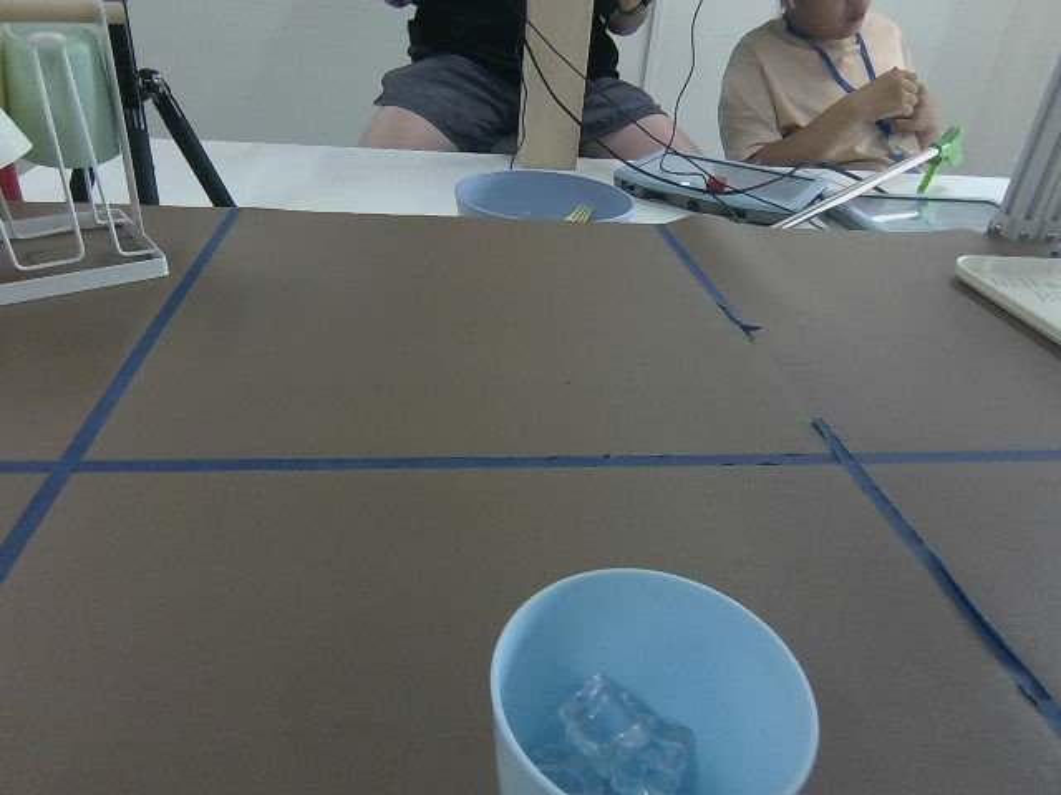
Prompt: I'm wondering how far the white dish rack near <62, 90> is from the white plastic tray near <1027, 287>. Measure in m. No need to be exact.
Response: 0.78

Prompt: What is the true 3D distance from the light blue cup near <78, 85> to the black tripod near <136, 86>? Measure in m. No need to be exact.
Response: 0.30

